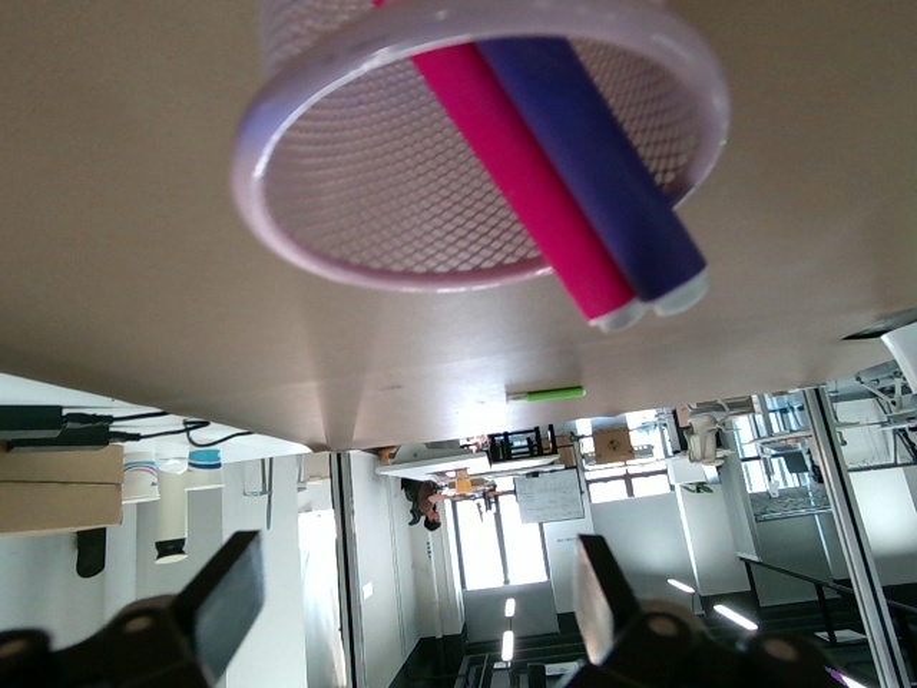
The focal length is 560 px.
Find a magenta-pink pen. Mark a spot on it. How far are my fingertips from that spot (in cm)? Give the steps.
Where the fingertips would meet: pixel (425, 548), depth ≈ 16.4 cm
Magenta-pink pen: pixel (456, 72), depth ≈ 10.5 cm
Forward = object depth - fingertip depth = 10.5 - 16.4 = -5.9 cm
Right of the fingertips ≈ 1.0 cm
Down from the fingertips ≈ -11.2 cm
Total distance = sqrt(forward^2 + right^2 + down^2) = sqrt((-5.9)^2 + 1.0^2 + (-11.2)^2) = 12.7 cm
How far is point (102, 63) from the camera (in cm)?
18.3
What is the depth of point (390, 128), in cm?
13.8
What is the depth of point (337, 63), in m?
0.071
